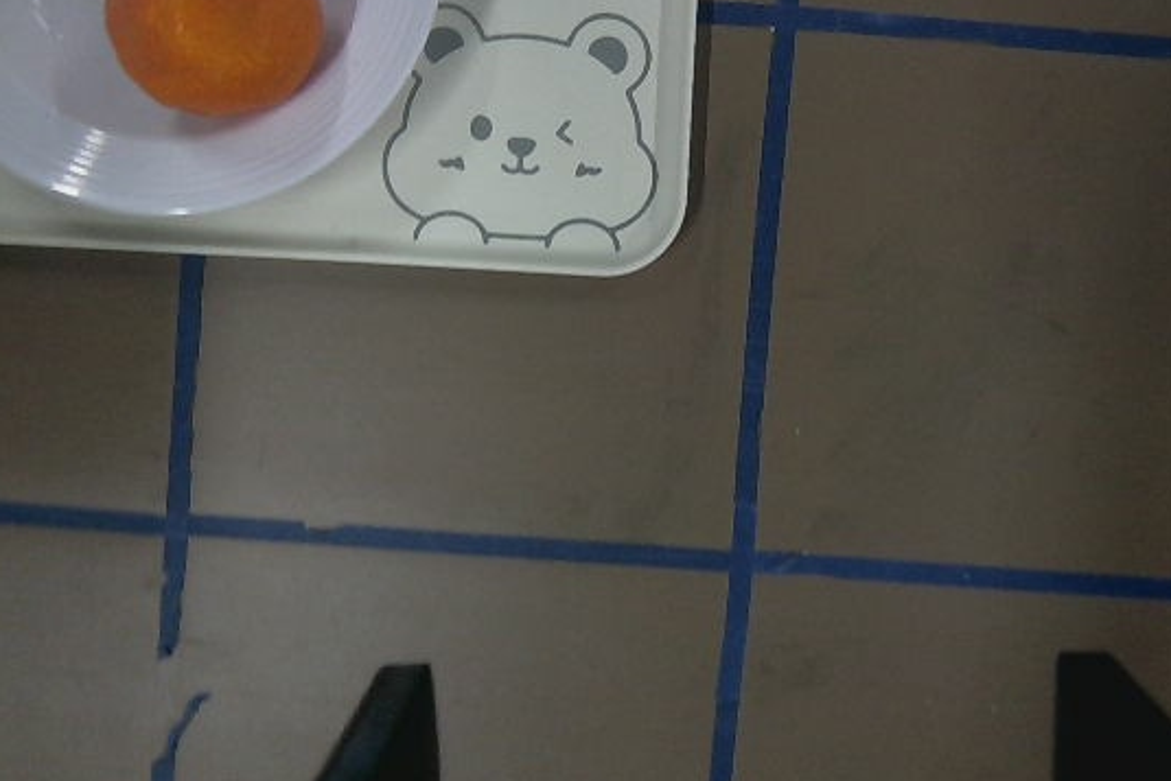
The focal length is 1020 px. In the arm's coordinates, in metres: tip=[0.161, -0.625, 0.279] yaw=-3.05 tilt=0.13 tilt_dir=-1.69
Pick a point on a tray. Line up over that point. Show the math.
Tray: pixel (530, 149)
Spot straight below the gripper: (676, 459)
Error right in the image ≈ -0.060 m
Error up in the image ≈ 0.134 m
Image right, in the arm's axes = (cos(yaw), sin(yaw)) = (cos(-3.05), sin(-3.05)) = (-0.996, -0.091)
Image up, in the arm's axes = (-sin(yaw), cos(yaw)) = (0.091, -0.996)
Move = error right × image right + error up × image up = -0.060 × (-0.996, -0.091) + 0.134 × (0.091, -0.996) = (0.072, -0.128) m
New position = tip + move = (0.161, -0.625) + (0.072, -0.128) = (0.233, -0.753) m
Length of the move = √(0.072² + (-0.128)²) = 0.147 m
Already lined up (within 0.02 m)? 0.147 ≥ 0.02, so no
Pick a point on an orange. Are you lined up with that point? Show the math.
Orange: pixel (213, 14)
Spot straight below the gripper: (676, 459)
Error right in the image ≈ -0.174 m
Error up in the image ≈ 0.180 m
Image right, in the arm's axes = (cos(yaw), sin(yaw)) = (cos(-3.05), sin(-3.05)) = (-0.996, -0.091)
Image up, in the arm's axes = (-sin(yaw), cos(yaw)) = (0.091, -0.996)
Move = error right × image right + error up × image up = -0.174 × (-0.996, -0.091) + 0.180 × (0.091, -0.996) = (0.190, -0.163) m
New position = tip + move = (0.161, -0.625) + (0.190, -0.163) = (0.351, -0.788) m
Length of the move = √(0.190² + (-0.163)²) = 0.250 m
Lined up (within 0.02 m)? 0.250 ≥ 0.02, so no
